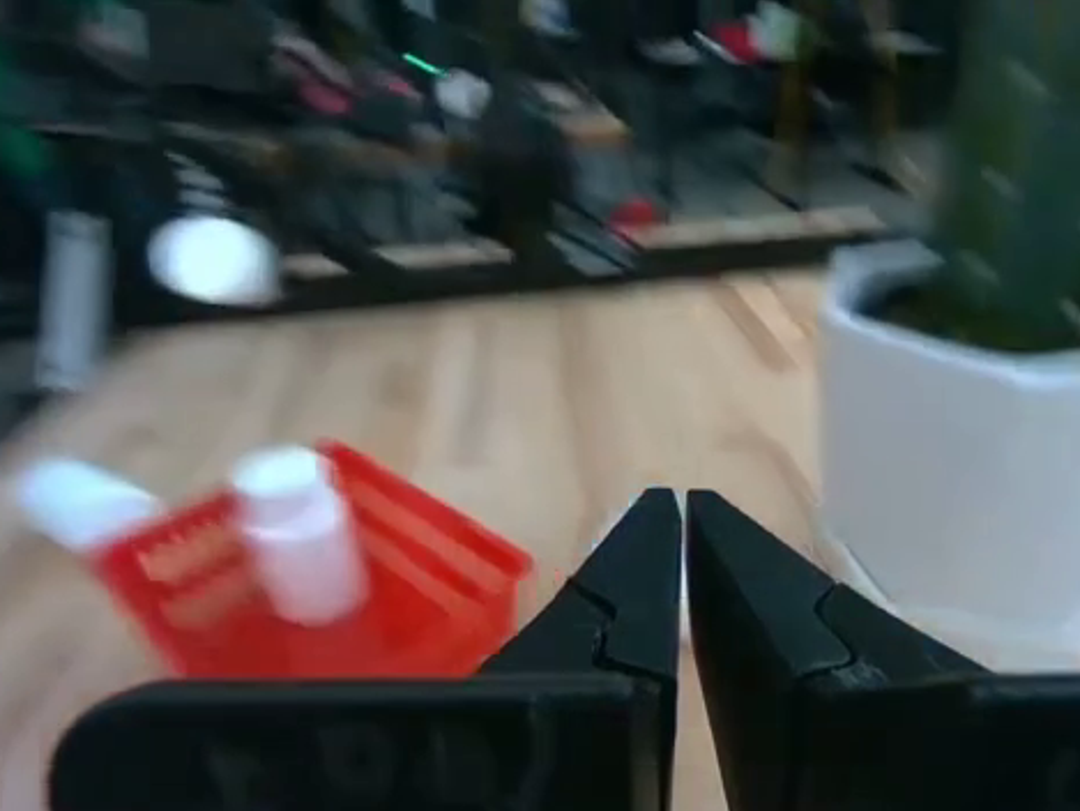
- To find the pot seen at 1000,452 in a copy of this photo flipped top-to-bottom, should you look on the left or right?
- Right
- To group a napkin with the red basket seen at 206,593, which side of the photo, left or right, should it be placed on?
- Left
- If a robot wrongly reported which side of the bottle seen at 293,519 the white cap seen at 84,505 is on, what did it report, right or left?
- Right
